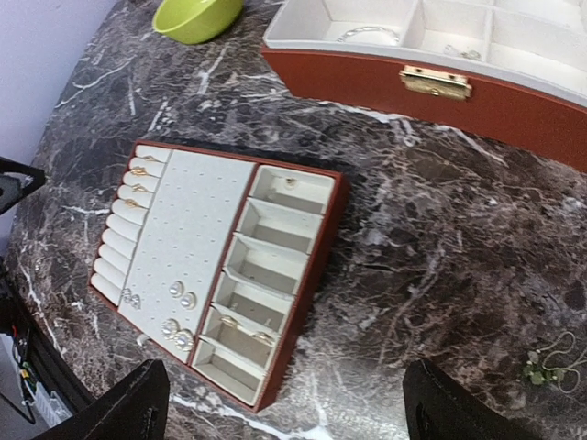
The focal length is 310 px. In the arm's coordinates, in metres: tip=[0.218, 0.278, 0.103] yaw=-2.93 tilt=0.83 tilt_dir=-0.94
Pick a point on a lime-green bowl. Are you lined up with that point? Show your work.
Lime-green bowl: pixel (190, 22)
Spot straight below the gripper: (349, 347)
Gap right in the picture ≈ -0.120 m
Gap up in the picture ≈ 0.284 m
Picture right, in the arm's axes = (cos(yaw), sin(yaw)) = (cos(-2.93), sin(-2.93)) = (-0.978, -0.210)
Picture up, in the arm's axes = (-sin(yaw), cos(yaw)) = (0.210, -0.978)
Move = gap right · picture right + gap up · picture up = -0.120 · (-0.978, -0.210) + 0.284 · (0.210, -0.978) = (0.177, -0.253) m
Target = tip + move = (0.218, 0.278) + (0.177, -0.253) = (0.395, 0.025) m
Distance to move = √(0.177² + (-0.253)²) = 0.309 m
Lined up (within 0.02 m)? 0.309 ≥ 0.02, so no
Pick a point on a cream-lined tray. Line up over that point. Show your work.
Cream-lined tray: pixel (211, 258)
Spot straight below the gripper: (349, 347)
Gap right in the picture ≈ -0.086 m
Gap up in the picture ≈ 0.057 m
Picture right, in the arm's axes = (cos(yaw), sin(yaw)) = (cos(-2.93), sin(-2.93)) = (-0.978, -0.210)
Picture up, in the arm's axes = (-sin(yaw), cos(yaw)) = (0.210, -0.978)
Move = gap right · picture right + gap up · picture up = -0.086 · (-0.978, -0.210) + 0.057 · (0.210, -0.978) = (0.096, -0.038) m
Target = tip + move = (0.218, 0.278) + (0.096, -0.038) = (0.314, 0.240) m
Distance to move = √(0.096² + (-0.038)²) = 0.103 m
Lined up before moving (within 0.02 m)? 0.103 ≥ 0.02, so no
